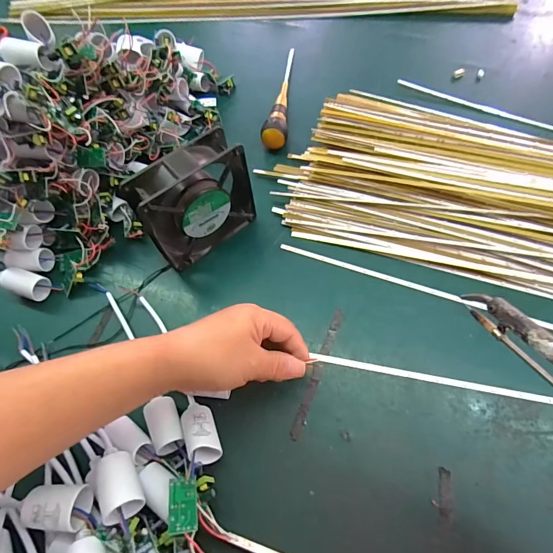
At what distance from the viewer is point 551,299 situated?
375 mm

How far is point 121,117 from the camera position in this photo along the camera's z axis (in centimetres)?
44.0

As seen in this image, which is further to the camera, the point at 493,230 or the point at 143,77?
the point at 143,77

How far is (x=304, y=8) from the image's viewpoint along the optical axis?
69.9 centimetres

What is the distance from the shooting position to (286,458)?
0.322 m

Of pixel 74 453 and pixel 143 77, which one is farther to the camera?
pixel 143 77

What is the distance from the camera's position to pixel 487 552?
0.283 meters

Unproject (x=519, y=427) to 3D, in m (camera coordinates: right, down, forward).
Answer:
(0.219, 0.135, 0.320)

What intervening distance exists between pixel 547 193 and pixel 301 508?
40.7cm

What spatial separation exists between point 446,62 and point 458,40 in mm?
71

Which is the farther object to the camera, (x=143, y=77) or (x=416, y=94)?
(x=416, y=94)

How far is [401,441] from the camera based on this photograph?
0.321m

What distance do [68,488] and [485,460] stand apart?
342mm

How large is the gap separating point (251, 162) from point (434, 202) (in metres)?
0.252

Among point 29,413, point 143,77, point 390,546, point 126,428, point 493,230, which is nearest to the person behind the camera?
point 29,413

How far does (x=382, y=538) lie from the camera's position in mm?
288

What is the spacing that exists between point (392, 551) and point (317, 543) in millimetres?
59

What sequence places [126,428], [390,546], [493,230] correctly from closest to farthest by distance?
[390,546], [126,428], [493,230]

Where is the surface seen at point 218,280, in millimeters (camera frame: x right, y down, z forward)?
(-68, 4, 424)

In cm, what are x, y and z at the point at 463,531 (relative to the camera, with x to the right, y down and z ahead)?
(15.2, 20.6, 28.9)

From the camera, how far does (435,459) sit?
31.3 cm

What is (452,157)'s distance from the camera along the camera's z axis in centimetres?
42.6
